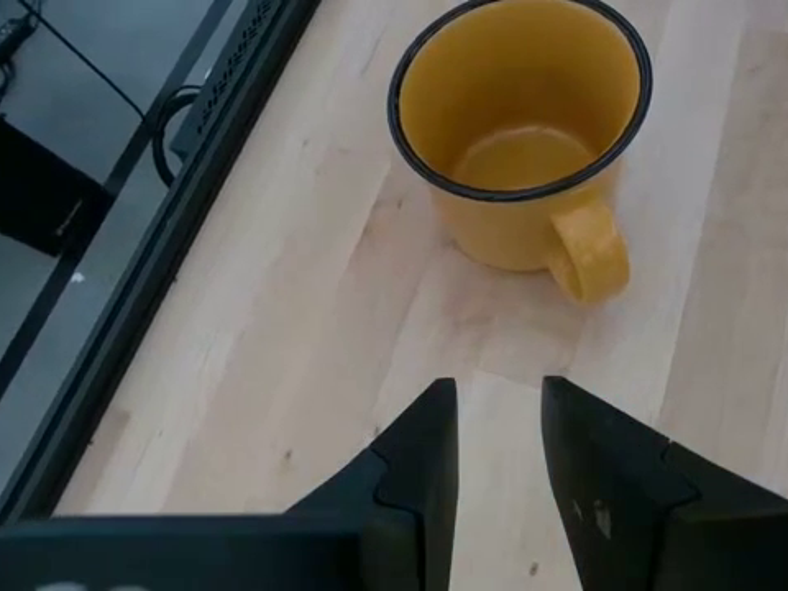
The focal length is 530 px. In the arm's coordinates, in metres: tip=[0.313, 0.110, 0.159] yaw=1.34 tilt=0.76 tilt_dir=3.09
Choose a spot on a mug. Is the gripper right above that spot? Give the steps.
Mug: at (524, 81)
Spot straight below the gripper: (525, 471)
Offset right in the image: about 0.013 m
Offset up in the image: about 0.194 m
Image right, in the arm's axes = (cos(yaw), sin(yaw)) = (cos(1.34), sin(1.34)) = (0.229, 0.973)
Image up, in the arm's axes = (-sin(yaw), cos(yaw)) = (-0.973, 0.229)
Move = offset right * image right + offset up * image up = 0.013 * (0.229, 0.973) + 0.194 * (-0.973, 0.229) = (-0.186, 0.057) m
New position = tip + move = (0.313, 0.110) + (-0.186, 0.057) = (0.127, 0.167) m
Length of the move = sqrt((-0.186)^2 + 0.057^2) = 0.195 m
Lined up (within 0.02 m)? 0.195 >= 0.02, so no
